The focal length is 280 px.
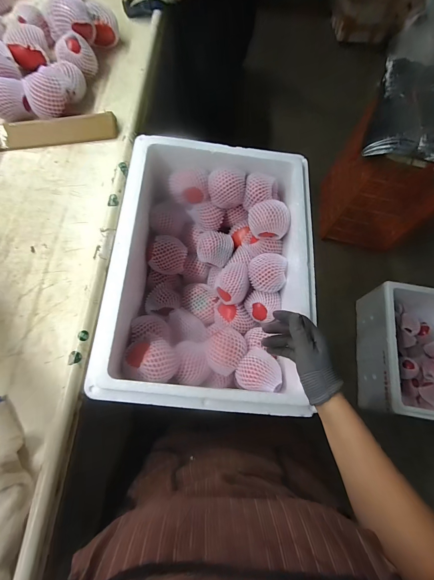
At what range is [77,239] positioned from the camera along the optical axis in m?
0.522

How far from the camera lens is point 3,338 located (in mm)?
449

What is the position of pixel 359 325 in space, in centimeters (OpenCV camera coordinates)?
(67.3, 16.5, 130.5)

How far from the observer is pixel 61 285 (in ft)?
1.586

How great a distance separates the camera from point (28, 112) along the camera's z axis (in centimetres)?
59.4

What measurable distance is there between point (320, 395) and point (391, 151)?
0.960 m

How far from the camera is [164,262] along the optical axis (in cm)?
62.8

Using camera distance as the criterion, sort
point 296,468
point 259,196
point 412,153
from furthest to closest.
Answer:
point 412,153, point 259,196, point 296,468

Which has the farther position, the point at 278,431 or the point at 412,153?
the point at 412,153

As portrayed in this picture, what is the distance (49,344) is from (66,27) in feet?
2.268

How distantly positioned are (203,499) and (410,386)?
124.7 cm

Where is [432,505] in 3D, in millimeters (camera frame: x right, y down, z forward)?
(871, 873, 1120)

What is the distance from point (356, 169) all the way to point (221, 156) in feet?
2.819

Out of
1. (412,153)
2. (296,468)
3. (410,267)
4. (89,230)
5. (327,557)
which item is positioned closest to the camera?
(327,557)

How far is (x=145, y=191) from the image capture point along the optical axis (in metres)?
0.549

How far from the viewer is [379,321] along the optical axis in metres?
1.137

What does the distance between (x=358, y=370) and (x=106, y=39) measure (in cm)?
144.6

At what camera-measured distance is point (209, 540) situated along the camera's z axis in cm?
22.1

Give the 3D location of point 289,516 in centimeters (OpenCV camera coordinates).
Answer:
(6.4, 20.0, 24.5)

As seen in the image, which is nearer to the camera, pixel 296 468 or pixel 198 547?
pixel 198 547

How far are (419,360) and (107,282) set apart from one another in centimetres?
131.4

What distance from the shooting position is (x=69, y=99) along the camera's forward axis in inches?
23.78

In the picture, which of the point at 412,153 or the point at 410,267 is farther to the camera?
the point at 410,267
